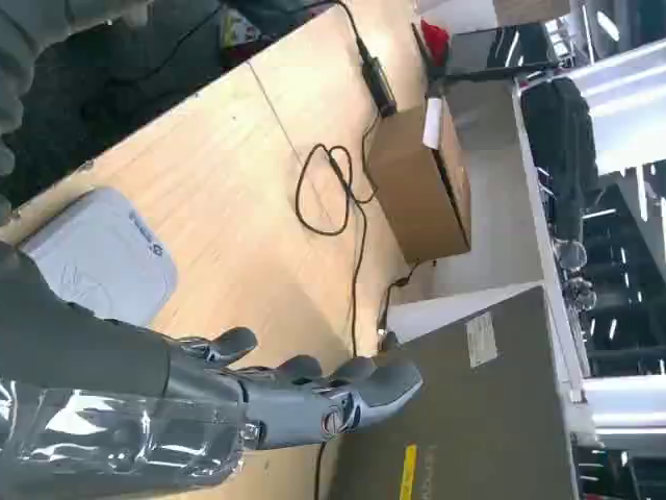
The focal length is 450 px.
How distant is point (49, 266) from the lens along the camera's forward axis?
0.245 metres

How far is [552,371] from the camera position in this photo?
373 mm

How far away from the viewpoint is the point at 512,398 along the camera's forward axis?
0.387 m

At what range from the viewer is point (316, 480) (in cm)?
47.9
